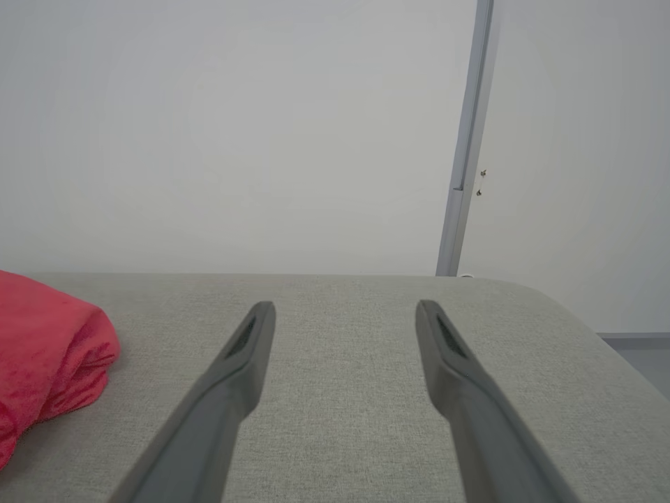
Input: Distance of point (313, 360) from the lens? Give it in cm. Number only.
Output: 32
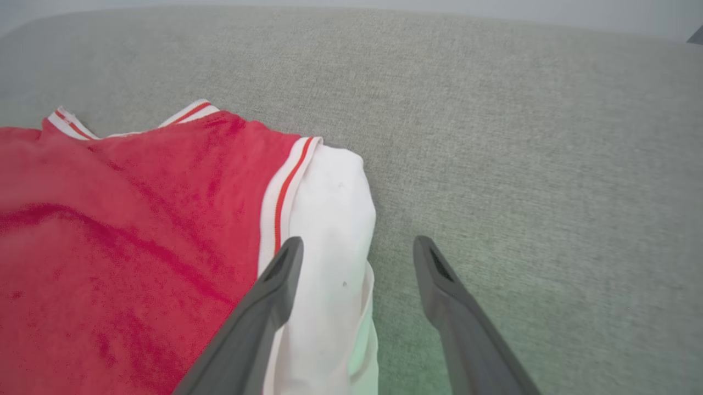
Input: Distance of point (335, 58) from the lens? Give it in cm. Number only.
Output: 23
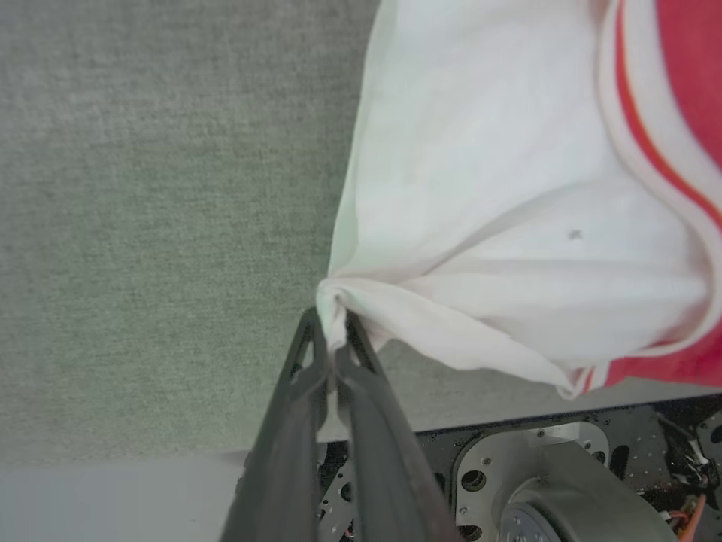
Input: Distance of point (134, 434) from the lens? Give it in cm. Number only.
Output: 13
